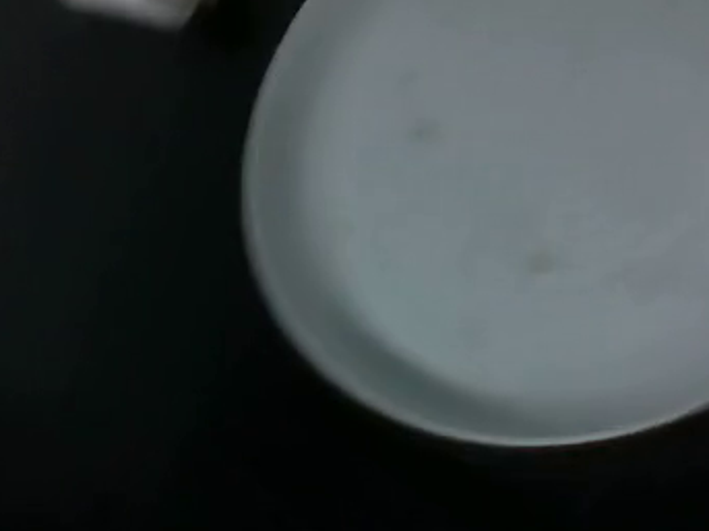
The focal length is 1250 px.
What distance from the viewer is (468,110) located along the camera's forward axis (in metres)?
0.39

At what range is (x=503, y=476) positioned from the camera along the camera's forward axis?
0.34 metres

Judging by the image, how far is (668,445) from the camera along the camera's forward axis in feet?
1.06

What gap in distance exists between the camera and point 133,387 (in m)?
0.40

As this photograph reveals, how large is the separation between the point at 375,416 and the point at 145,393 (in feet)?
0.27

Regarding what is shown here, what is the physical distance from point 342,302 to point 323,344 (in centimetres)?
1.5

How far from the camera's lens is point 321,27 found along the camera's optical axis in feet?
1.39

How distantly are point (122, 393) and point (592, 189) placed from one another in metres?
0.16

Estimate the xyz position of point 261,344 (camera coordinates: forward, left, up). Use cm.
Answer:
(38.9, 2.9, -2.4)

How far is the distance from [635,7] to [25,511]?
246 millimetres

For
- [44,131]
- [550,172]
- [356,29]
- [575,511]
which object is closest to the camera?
[575,511]

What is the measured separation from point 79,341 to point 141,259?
35 mm

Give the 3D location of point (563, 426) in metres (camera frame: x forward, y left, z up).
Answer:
(0.332, -0.056, -0.043)

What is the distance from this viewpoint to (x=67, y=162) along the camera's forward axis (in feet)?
1.49

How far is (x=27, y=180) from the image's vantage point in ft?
1.50

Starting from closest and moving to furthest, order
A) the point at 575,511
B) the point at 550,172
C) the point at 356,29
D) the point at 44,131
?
the point at 575,511, the point at 550,172, the point at 356,29, the point at 44,131

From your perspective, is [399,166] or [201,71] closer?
[399,166]

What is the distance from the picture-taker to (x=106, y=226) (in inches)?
17.10

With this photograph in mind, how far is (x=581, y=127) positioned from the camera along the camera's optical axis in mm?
370

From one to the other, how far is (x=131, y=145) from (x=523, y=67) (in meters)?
0.14

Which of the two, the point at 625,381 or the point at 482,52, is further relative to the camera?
the point at 482,52

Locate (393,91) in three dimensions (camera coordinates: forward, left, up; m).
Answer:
(0.401, -0.012, 0.055)

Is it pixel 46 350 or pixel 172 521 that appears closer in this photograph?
pixel 172 521
